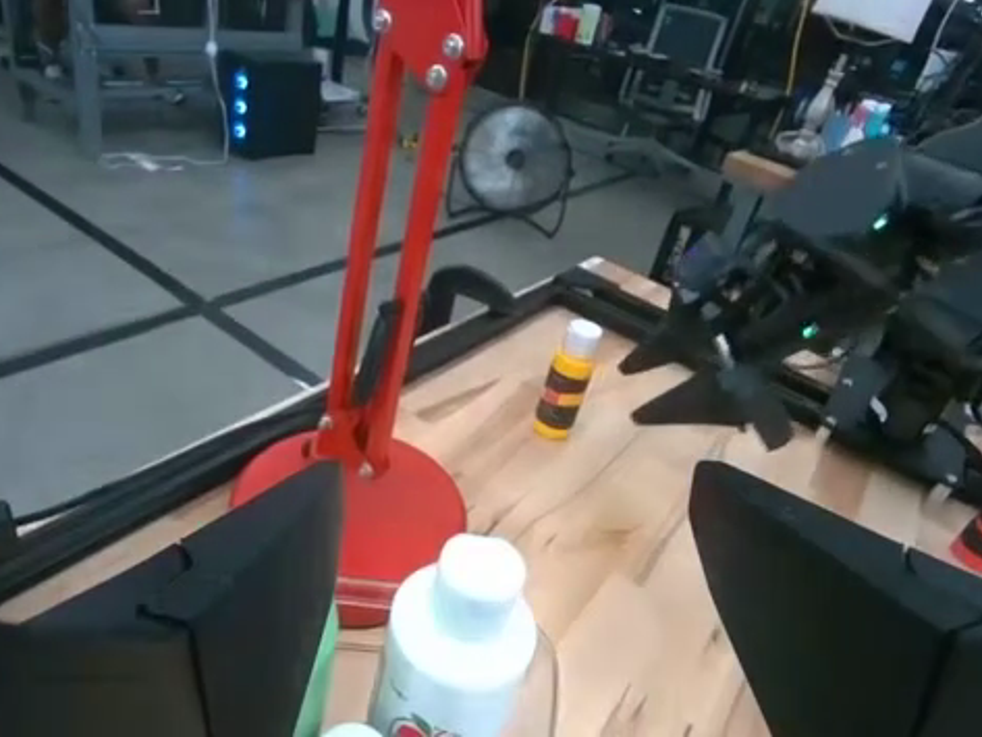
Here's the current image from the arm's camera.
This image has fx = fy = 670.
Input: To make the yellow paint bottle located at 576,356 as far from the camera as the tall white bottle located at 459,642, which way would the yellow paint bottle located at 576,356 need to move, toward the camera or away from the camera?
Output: Toward the camera.
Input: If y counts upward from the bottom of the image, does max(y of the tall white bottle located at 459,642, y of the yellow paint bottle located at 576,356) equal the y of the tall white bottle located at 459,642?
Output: No.
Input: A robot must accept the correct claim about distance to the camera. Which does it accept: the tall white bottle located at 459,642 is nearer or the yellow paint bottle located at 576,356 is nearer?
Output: The tall white bottle is nearer.
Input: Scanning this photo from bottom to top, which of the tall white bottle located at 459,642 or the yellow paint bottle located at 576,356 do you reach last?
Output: The yellow paint bottle.
